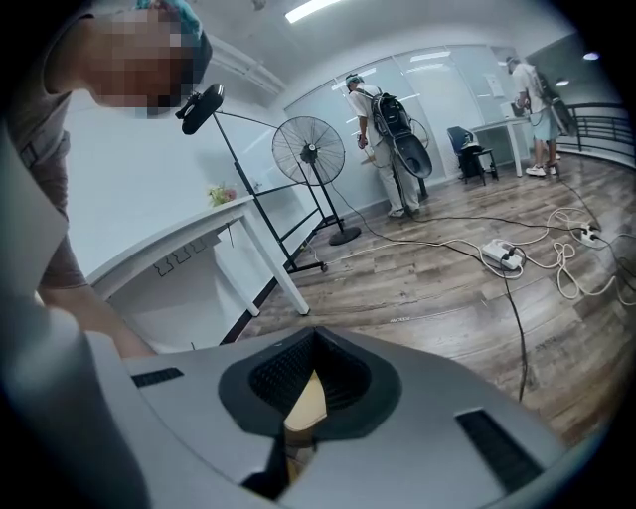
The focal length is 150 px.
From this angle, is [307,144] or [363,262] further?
[307,144]

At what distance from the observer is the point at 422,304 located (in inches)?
23.55

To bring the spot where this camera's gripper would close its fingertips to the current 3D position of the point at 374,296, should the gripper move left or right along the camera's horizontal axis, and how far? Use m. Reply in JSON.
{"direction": "right", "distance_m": 0.338}

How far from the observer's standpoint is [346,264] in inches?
49.42

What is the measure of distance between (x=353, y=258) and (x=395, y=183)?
96.9cm

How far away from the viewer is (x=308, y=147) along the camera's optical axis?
4.588ft

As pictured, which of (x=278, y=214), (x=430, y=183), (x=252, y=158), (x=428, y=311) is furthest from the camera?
(x=430, y=183)

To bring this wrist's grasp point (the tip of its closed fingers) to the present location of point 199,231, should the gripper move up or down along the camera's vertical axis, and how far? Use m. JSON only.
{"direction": "up", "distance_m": 0.134}

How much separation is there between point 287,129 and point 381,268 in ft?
5.348

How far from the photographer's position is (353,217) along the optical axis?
2551mm

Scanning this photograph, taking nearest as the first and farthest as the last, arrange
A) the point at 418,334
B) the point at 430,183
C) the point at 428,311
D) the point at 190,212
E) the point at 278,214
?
the point at 418,334 < the point at 428,311 < the point at 190,212 < the point at 278,214 < the point at 430,183

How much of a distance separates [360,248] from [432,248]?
2.118 ft

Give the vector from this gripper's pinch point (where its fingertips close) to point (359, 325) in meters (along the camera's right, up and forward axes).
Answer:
(0.222, -0.308, 0.580)

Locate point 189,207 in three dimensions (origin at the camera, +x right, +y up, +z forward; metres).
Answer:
(-0.970, 0.349, 0.933)

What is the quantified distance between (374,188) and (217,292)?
284.4cm

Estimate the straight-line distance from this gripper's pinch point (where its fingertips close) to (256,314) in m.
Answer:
1.258

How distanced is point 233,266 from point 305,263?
0.777m

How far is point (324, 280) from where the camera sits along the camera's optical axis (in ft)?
3.936

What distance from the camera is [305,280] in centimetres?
133.9

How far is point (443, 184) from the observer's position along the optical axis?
6.358ft

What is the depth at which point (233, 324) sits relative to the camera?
103.3 cm

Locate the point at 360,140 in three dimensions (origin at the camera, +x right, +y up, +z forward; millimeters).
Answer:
(483, 1212, 1376)

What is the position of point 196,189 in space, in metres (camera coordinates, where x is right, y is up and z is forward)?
(-0.988, 0.524, 1.003)

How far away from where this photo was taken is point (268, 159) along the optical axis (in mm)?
1478

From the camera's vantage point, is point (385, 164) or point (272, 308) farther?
point (385, 164)

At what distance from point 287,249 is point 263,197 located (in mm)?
708

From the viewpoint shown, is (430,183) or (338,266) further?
(430,183)
